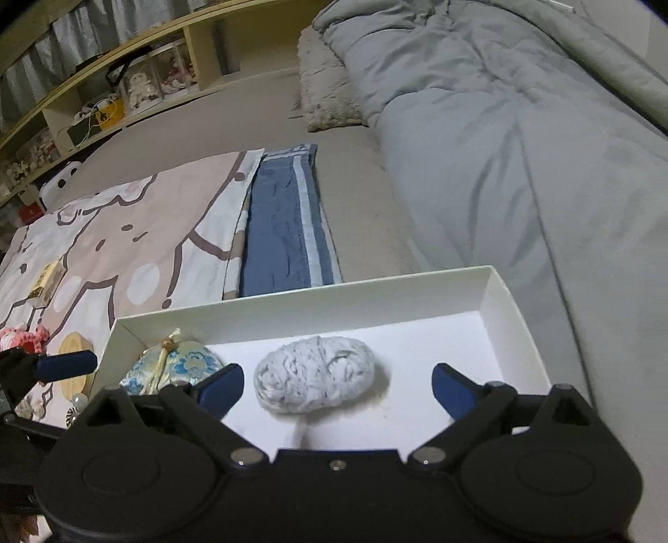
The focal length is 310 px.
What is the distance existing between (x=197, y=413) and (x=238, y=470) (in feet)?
0.084

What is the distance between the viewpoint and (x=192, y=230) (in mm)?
340

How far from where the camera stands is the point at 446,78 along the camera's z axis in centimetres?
33.1

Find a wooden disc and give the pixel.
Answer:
(75, 347)

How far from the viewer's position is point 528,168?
0.201 meters

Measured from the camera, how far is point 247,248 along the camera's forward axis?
30.7cm

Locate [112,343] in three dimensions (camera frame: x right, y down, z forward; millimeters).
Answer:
(-192, 44, 205)

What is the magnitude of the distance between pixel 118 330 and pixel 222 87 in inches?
35.60

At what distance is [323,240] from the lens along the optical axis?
1.061ft

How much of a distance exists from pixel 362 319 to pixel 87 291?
36.2 cm

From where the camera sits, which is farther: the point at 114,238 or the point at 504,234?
the point at 114,238

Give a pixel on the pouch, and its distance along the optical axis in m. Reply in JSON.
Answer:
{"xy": [184, 364], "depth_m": 0.204}

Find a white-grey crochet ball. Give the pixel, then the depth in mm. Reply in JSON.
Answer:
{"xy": [313, 380], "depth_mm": 178}

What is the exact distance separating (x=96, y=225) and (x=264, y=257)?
14.38 inches

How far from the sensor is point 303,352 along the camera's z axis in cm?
18.7

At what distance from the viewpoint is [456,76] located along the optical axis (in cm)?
32.8

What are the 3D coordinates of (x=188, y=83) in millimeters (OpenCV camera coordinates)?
(-515, -693, 779)

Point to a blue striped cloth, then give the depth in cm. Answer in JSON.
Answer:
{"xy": [284, 225], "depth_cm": 33.0}

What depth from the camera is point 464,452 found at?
56 millimetres

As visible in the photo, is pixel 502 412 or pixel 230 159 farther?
pixel 230 159

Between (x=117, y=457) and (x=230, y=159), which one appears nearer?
(x=117, y=457)
